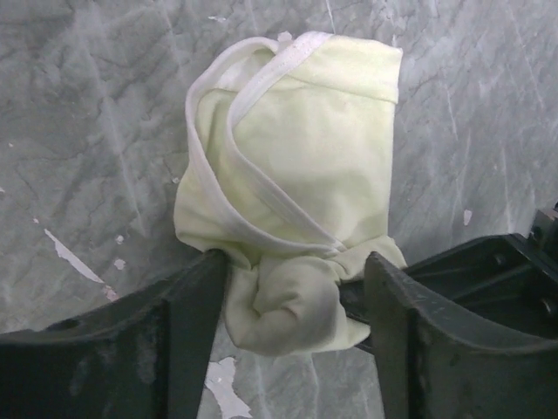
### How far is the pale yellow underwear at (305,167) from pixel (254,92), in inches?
Estimated: 1.4 in.

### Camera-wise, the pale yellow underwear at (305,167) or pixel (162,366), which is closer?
It's pixel (162,366).

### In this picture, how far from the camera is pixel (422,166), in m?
I'd estimate 0.209 m.

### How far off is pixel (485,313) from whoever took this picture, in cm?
Pixel (485,313) sits about 14.9 cm away.

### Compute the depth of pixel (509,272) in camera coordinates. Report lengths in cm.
About 15.3 cm from the camera.

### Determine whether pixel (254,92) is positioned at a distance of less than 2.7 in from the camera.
No

